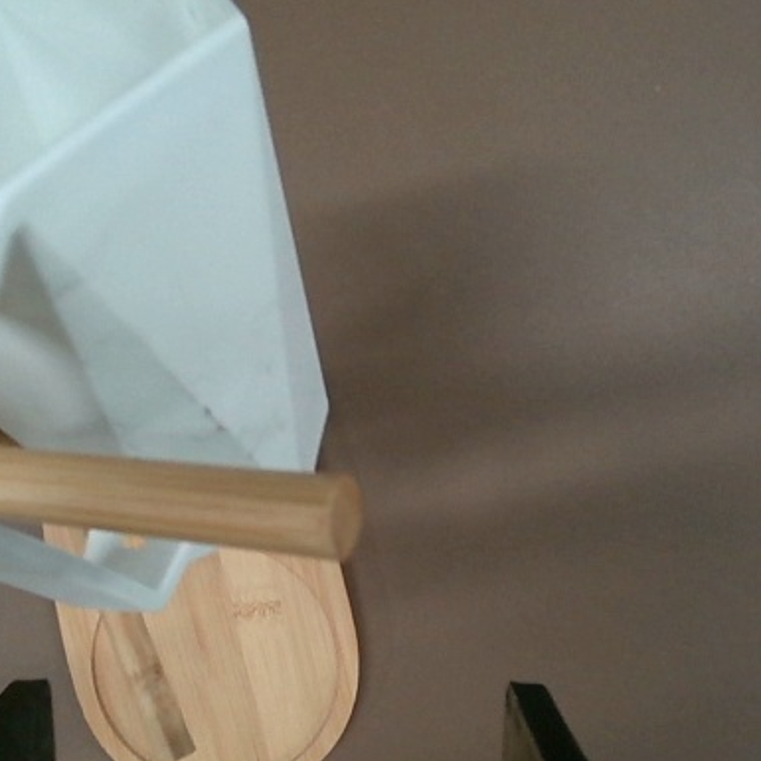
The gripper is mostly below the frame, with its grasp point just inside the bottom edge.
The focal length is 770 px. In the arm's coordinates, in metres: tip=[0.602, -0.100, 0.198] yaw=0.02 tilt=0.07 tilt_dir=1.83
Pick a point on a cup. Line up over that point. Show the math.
Cup: at (153, 244)
Spot straight below the gripper: (312, 564)
Error right in the image ≈ -0.014 m
Error up in the image ≈ 0.095 m
Image right, in the arm's axes = (cos(yaw), sin(yaw)) = (cos(0.02), sin(0.02)) = (1.000, 0.020)
Image up, in the arm's axes = (-sin(yaw), cos(yaw)) = (-0.020, 1.000)
Move = error right * image right + error up * image up = -0.014 * (1.000, 0.020) + 0.095 * (-0.020, 1.000) = (-0.016, 0.095) m
Goal = tip + move = (0.602, -0.100) + (-0.016, 0.095) = (0.586, -0.005) m
Distance to move = sqrt((-0.016)^2 + 0.095^2) = 0.096 m
Lined up already (within 0.02 m)? 0.096 >= 0.02, so no
